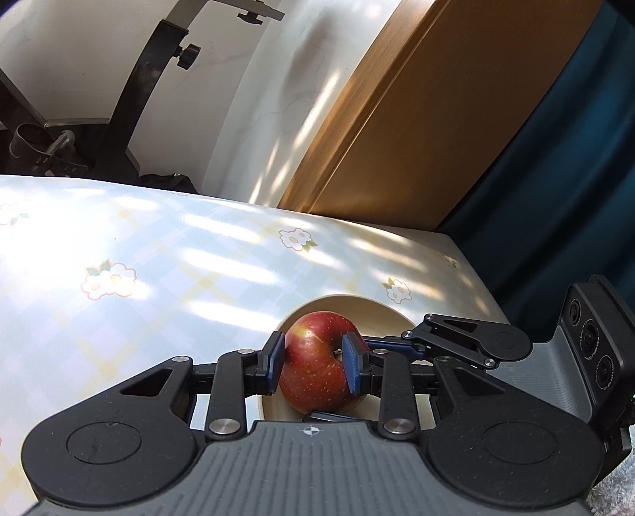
[request] Check whether the spot at 193,80 lies at a greater depth than the spot at 97,225.
[reply] Yes
[request] Find the distance between the floral worktop located at 159,258 and the camera. Tell me briefly.
[reply] Estimated at 0.221 meters.
[request] Work out how far the spot at 452,146 is from the camera's viewpoint. Tell me briefly.
[reply] Roughly 0.396 meters from the viewpoint.
